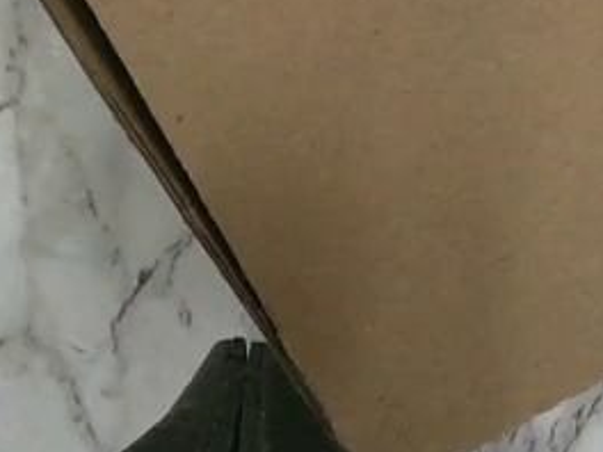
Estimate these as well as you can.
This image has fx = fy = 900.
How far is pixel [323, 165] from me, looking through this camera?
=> 9.6 cm.
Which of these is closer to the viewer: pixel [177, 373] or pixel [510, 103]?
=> Should be pixel [510, 103].
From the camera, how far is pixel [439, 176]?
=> Around 9.8 cm.
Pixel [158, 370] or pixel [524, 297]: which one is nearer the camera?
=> Closer: pixel [524, 297]
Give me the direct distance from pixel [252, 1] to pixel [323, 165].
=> Roughly 1.9 cm in a straight line.
